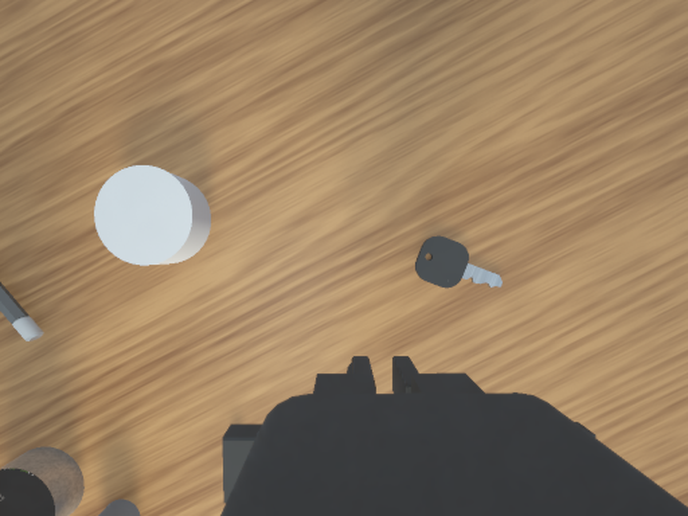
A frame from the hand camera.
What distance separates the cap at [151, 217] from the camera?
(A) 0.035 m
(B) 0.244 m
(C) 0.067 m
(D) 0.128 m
D
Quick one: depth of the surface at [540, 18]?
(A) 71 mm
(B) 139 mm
B
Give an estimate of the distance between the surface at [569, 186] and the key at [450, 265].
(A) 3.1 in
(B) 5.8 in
A
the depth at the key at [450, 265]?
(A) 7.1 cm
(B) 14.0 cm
B
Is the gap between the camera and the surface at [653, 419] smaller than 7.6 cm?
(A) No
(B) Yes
A
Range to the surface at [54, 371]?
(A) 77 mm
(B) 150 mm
B
